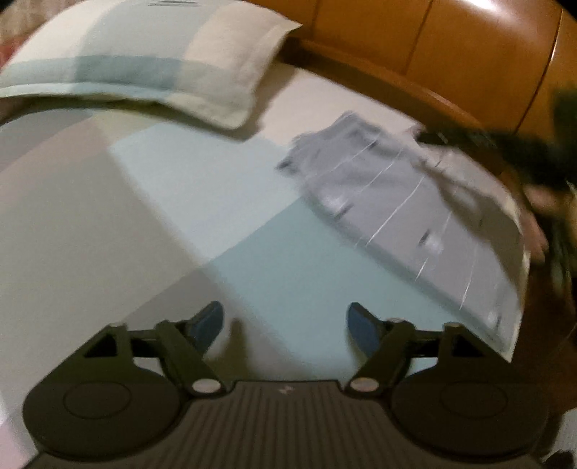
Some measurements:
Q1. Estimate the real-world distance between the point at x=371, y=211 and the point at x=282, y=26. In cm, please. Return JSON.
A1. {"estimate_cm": 44.3}

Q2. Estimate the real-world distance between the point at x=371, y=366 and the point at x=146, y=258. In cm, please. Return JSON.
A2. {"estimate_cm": 20.7}

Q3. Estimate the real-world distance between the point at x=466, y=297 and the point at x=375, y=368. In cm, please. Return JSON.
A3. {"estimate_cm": 23.4}

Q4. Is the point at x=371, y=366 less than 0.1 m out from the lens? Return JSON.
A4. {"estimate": true}

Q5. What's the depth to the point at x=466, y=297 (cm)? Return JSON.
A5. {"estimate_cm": 23.0}

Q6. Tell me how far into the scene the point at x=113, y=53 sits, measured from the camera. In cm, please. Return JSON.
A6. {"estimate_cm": 28.3}

